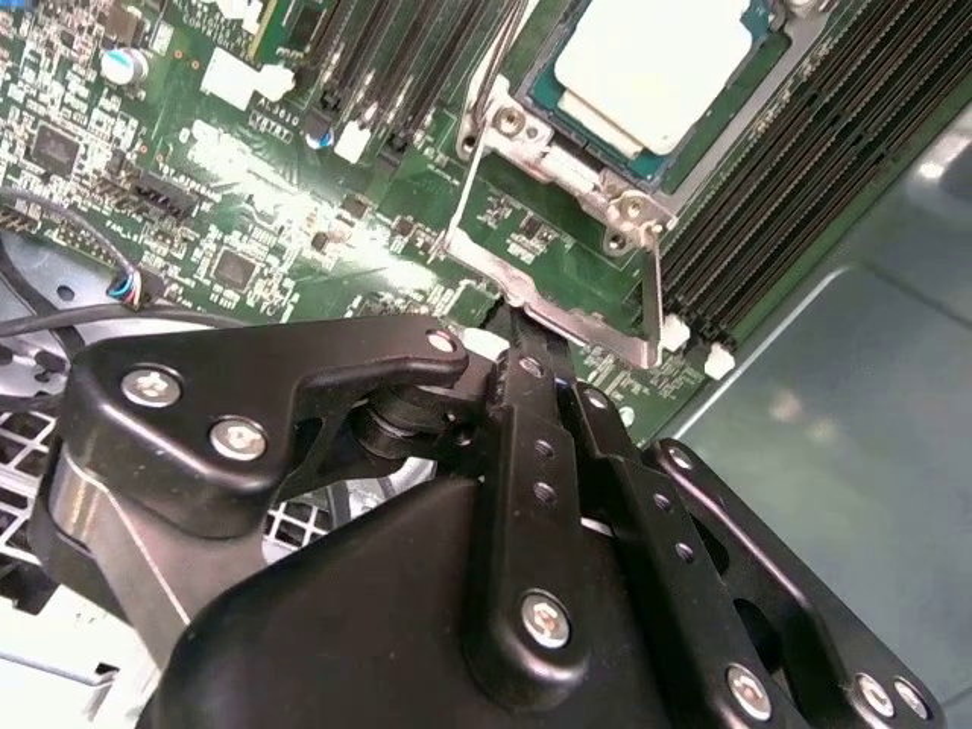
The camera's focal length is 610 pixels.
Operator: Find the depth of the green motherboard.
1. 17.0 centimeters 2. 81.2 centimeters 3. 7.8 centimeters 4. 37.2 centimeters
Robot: 1. 17.0 centimeters
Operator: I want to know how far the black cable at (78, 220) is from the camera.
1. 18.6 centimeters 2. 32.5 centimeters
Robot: 1. 18.6 centimeters
